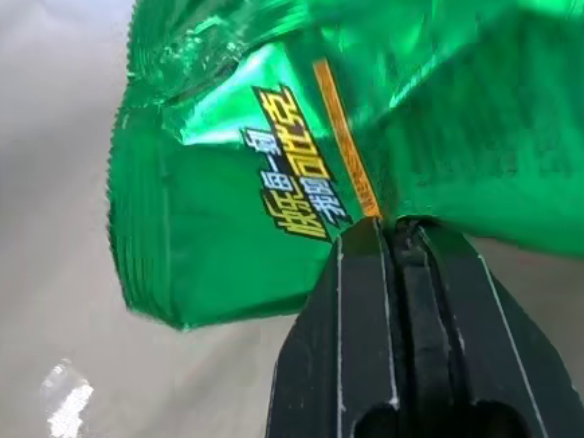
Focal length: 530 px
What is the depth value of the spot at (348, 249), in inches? 3.1in.
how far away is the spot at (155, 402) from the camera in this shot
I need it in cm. 15.1cm.
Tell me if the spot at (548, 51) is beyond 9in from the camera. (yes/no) No.
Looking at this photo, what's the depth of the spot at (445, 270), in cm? 7.1cm.
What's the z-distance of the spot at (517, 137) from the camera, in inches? 3.7in.
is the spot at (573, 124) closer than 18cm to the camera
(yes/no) Yes.
